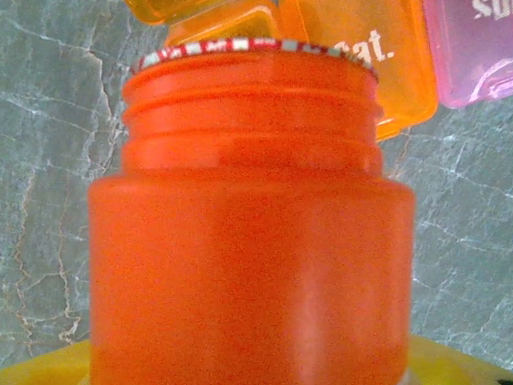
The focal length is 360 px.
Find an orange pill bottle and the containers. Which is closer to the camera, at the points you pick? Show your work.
Orange pill bottle: at (249, 261), depth: about 4.8 cm
Containers: at (368, 50), depth: about 7.9 cm
Compare the depths: 4.8 < 7.9
Answer: orange pill bottle
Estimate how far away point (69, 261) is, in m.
0.127
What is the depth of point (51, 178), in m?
0.115
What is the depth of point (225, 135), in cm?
5.1
